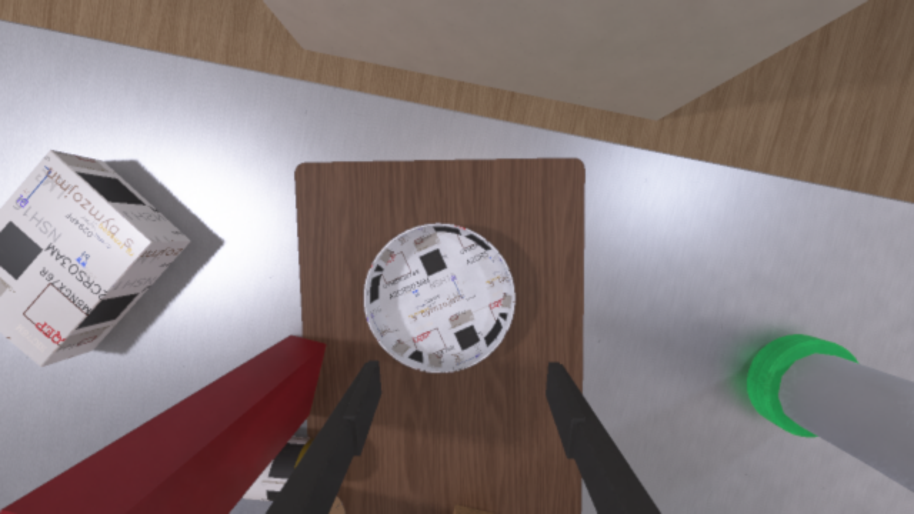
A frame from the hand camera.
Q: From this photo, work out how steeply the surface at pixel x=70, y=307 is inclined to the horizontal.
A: 0 degrees
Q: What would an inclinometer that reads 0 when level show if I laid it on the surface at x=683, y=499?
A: 0 degrees
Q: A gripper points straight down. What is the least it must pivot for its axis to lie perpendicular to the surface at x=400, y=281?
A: 0 degrees
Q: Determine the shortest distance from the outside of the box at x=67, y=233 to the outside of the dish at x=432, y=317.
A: 17.0cm
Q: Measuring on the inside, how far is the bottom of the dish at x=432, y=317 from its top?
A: 2.5cm
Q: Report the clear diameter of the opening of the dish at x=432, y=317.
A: 12.6cm
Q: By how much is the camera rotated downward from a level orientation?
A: 86 degrees
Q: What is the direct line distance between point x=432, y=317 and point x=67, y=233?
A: 30.1cm
